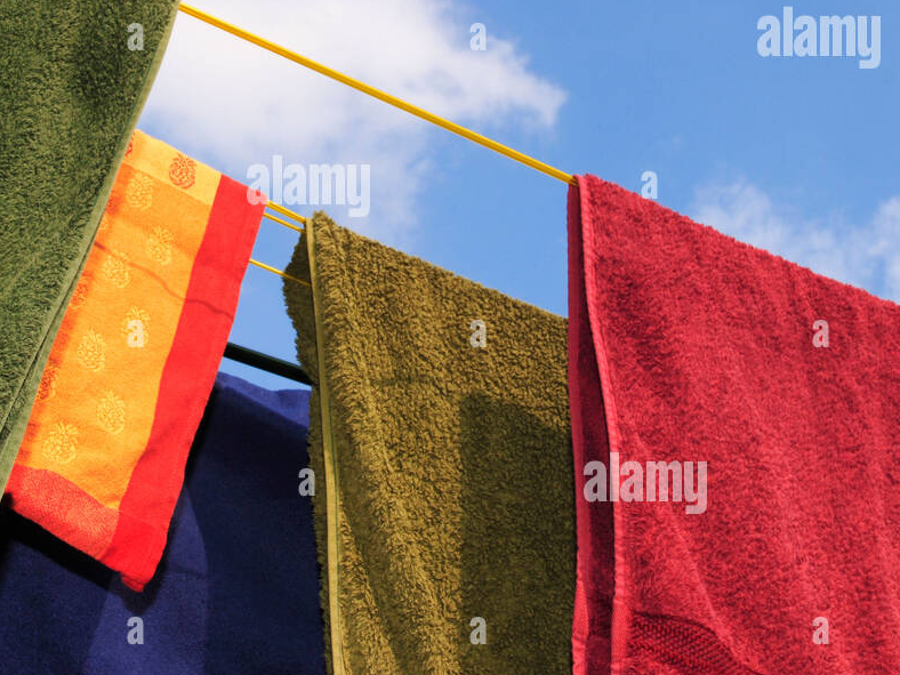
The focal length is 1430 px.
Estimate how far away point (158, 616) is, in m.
1.579
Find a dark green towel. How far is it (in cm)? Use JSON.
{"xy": [435, 468], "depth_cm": 157.7}
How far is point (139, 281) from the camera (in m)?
1.587
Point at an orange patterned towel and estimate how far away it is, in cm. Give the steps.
Location: (136, 359)
Edges: (83, 549), (190, 162)
Span in the image = sqrt((190 - 83)^2 + (549 - 162)^2) = 402 px
True span: about 43.9 cm
Distance from the camera = focal length * true span / span in the image = 1430 * 43.9 / 402 = 156.2 cm
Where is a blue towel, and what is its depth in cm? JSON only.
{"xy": [194, 587], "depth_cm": 161.3}
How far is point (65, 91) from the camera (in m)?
1.436
